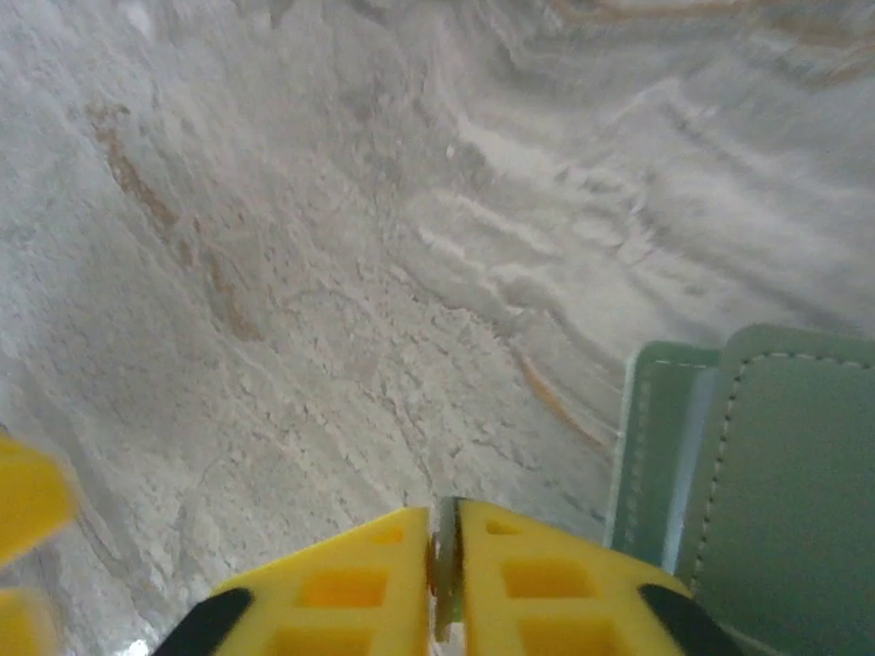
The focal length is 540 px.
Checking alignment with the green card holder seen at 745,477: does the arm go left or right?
Right
